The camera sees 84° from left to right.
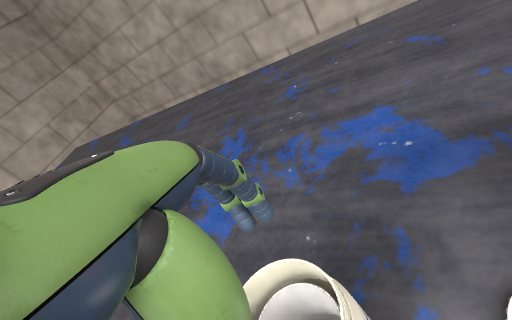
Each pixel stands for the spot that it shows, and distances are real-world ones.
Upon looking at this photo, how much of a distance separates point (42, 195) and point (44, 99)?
2.51 metres

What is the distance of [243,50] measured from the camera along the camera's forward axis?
5.783ft

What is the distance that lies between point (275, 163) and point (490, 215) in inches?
13.51

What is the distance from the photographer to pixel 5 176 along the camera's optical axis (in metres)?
1.79

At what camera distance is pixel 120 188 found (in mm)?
74

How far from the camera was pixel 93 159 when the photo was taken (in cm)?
8.4

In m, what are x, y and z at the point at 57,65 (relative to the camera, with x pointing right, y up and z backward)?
(-1.501, 0.715, -2.151)

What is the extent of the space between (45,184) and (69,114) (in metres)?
2.53

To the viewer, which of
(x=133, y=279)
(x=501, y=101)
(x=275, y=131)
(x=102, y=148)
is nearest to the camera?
(x=133, y=279)

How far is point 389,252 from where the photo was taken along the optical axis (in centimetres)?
33.0

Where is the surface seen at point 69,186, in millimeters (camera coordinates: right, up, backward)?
(-44, -6, -67)

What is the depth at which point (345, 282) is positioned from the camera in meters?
0.33

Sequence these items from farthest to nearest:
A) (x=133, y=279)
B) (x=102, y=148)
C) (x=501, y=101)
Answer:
(x=102, y=148) → (x=501, y=101) → (x=133, y=279)

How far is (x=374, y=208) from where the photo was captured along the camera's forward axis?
380mm

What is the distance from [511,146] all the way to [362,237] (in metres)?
0.21

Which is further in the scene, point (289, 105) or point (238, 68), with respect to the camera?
point (238, 68)

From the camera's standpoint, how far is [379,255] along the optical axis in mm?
334

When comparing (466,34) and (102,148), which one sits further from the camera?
(102,148)

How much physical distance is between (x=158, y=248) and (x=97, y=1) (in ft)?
7.37

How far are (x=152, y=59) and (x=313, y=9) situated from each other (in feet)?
3.85

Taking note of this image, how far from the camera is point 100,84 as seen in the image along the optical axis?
7.810 ft

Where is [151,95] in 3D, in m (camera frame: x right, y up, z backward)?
(-0.844, 0.521, -2.298)

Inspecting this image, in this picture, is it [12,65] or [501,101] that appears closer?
[501,101]
